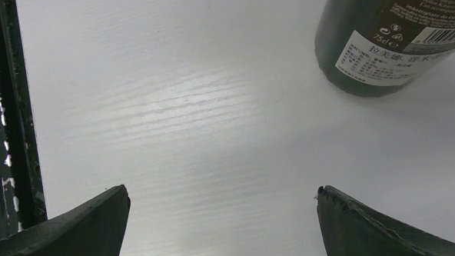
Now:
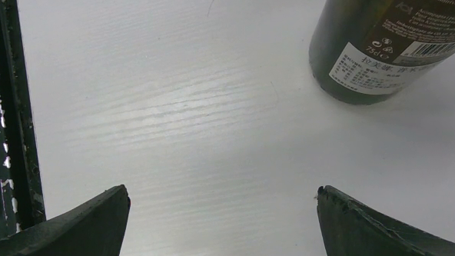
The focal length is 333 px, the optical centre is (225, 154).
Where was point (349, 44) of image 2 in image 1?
[355, 33]
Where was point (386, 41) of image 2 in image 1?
[395, 27]
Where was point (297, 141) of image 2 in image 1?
[302, 136]
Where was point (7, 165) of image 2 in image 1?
[8, 164]
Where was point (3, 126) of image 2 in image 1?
[3, 124]
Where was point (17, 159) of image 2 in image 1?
[18, 157]
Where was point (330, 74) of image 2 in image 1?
[337, 65]
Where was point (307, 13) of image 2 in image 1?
[312, 1]
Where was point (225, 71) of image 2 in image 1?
[227, 64]
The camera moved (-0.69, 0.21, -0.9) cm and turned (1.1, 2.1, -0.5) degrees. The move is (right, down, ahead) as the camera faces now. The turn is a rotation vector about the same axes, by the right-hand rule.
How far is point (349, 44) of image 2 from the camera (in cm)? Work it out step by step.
Same point in image 1: (355, 33)
Lens distortion: small
With the camera's turn undone = (355, 33) rotated by (-1.1, -2.1, 0.5) degrees = (341, 43)
Parallax in x = 341 - 349 = -8 px, too small to triangulate
Estimated depth ≈ 17.0 cm
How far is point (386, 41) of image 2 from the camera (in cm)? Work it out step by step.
Same point in image 1: (395, 27)
Lens distortion: small
With the camera's turn undone = (395, 27) rotated by (-1.1, -2.1, 0.5) degrees = (380, 38)
Parallax in x = 380 - 386 = -6 px, too small to triangulate
Estimated depth ≈ 14.7 cm
